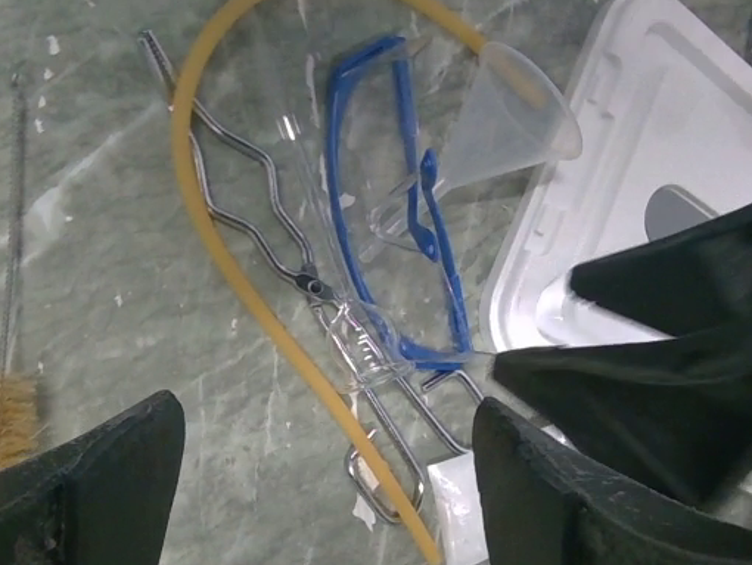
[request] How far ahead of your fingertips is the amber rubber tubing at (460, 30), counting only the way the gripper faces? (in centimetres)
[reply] Along the tool axis, the amber rubber tubing at (460, 30) sits beyond the tool tip by 21.4 cm.
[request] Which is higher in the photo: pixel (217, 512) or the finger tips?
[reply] The finger tips are higher in the photo.
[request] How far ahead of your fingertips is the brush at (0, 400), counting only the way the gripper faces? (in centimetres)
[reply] Along the tool axis, the brush at (0, 400) sits beyond the tool tip by 4.0 cm.
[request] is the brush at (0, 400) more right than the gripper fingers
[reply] no
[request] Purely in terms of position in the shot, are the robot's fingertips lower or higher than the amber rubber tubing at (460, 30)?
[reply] In the shot, the robot's fingertips appear lower than the amber rubber tubing at (460, 30).
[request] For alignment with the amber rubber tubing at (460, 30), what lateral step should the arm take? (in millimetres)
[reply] To line the gripper up with the amber rubber tubing at (460, 30), it needs to move 54 mm to the right.
